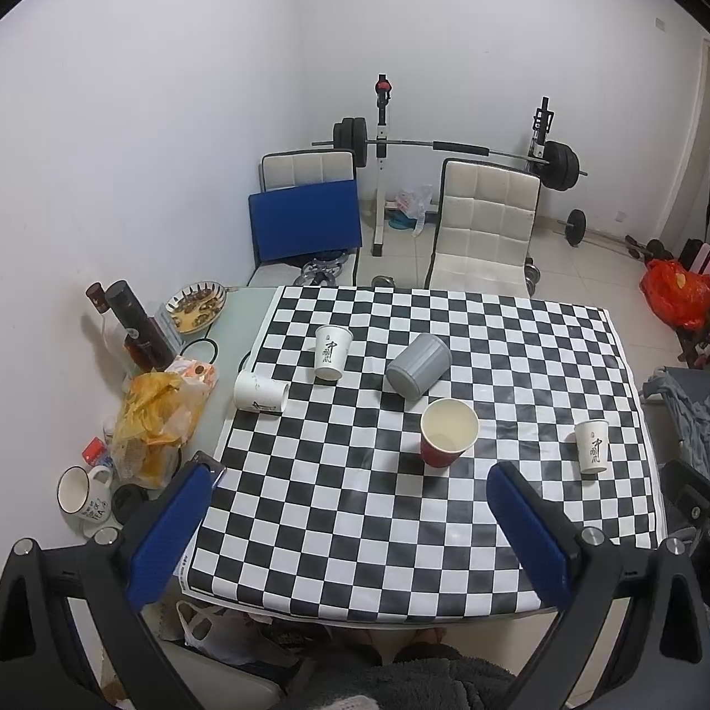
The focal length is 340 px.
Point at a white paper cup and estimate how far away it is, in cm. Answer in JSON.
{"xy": [260, 392], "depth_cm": 58.3}
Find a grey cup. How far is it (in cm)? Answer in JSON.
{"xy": [418, 365], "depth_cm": 57.4}
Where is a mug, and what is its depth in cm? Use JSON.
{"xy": [86, 493], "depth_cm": 45.5}
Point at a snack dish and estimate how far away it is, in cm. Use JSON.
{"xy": [196, 307], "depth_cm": 79.5}
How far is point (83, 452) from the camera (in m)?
0.490
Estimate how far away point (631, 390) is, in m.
0.584
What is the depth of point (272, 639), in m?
0.813
